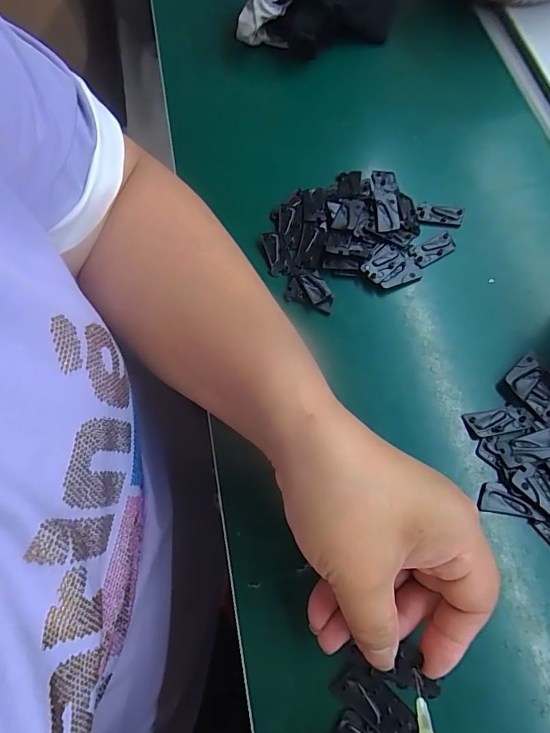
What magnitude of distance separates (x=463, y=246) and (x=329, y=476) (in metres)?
0.216

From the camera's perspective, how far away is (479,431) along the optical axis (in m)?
0.253

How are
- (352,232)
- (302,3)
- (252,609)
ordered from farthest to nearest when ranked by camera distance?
(302,3) > (352,232) > (252,609)

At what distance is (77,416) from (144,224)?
0.376ft

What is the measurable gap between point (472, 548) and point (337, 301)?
0.172 m

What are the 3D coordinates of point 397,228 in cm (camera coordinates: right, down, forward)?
(8.7, -9.8, 29.7)

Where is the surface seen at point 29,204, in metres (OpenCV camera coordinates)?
(-0.112, -0.073, 0.190)

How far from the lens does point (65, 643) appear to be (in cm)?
17.1

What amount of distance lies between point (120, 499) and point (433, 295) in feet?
0.771

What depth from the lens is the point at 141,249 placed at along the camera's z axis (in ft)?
0.763

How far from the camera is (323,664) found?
0.215m

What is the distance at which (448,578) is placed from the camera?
17.9cm

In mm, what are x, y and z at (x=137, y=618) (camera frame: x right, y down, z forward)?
(-87, 159, 264)

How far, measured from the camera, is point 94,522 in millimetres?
195

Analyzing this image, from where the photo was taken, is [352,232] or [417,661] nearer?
[417,661]

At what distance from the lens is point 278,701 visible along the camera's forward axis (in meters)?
0.211

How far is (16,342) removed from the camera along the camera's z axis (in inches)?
6.30

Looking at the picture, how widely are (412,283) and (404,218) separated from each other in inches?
1.97

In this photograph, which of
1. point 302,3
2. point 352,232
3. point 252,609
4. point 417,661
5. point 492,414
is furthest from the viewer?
point 302,3

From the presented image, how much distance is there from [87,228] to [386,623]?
9.41 inches

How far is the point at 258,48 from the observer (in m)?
0.392

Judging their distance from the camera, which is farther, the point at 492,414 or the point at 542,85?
the point at 542,85

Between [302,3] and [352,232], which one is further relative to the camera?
[302,3]
